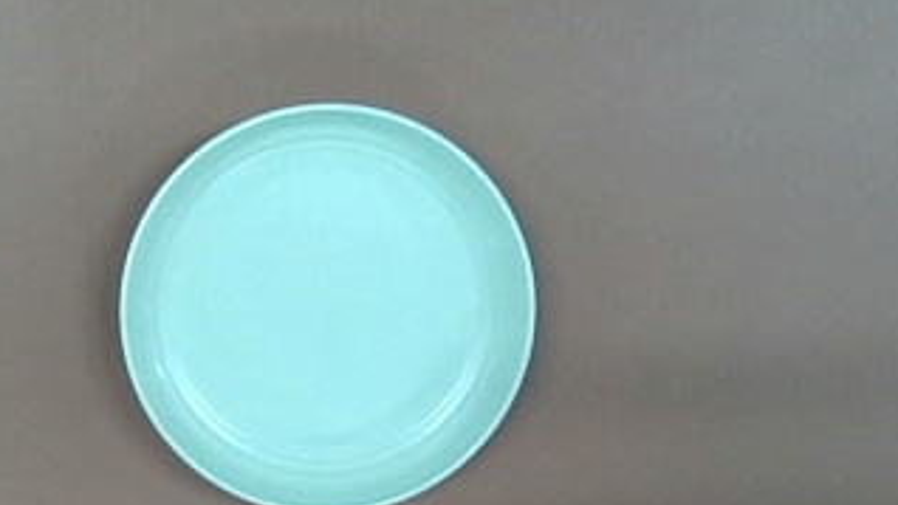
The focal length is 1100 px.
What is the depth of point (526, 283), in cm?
52.0
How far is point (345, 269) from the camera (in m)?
0.537
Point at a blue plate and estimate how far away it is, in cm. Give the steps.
Location: (326, 275)
Edge pixels: (122, 310), (535, 310)
Apparent size = 535 - 122 = 413 px
Physical size ~ 19.7 cm
Distance from the camera = focal length * physical size / apparent size = 1100 * 19.7 / 413 = 52.5 cm
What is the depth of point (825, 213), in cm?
54.3
